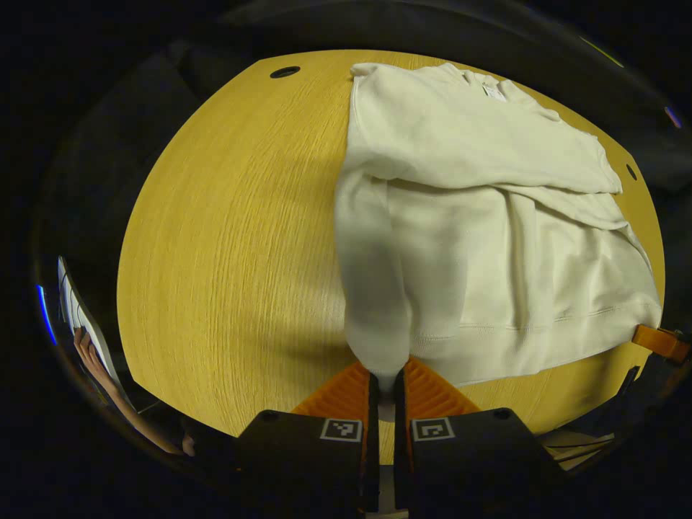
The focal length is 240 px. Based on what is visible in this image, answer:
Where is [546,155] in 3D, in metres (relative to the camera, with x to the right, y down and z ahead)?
(0.189, -0.124, 0.139)

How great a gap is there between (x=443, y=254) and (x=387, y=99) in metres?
0.162

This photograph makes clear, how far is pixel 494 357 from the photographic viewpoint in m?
0.129

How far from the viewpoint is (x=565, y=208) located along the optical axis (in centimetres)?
13.4

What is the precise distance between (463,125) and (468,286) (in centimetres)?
15.5

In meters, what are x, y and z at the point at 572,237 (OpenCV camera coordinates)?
(0.212, -0.028, 0.138)

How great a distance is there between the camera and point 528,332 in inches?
4.93

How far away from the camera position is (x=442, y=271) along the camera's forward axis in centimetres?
13.4

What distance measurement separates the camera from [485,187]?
5.78 inches

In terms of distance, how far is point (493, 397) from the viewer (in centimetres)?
14.3

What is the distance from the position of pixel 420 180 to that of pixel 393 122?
66 mm

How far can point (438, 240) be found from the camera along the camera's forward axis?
0.459 feet

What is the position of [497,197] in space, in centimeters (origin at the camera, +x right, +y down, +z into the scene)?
(11.5, -5.7, 14.5)

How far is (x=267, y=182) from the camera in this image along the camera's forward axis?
16.4cm

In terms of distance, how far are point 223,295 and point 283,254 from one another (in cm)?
6.2

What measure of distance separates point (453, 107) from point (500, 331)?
22.7 centimetres

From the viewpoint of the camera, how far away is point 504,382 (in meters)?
0.144

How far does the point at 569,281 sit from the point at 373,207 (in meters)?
0.189
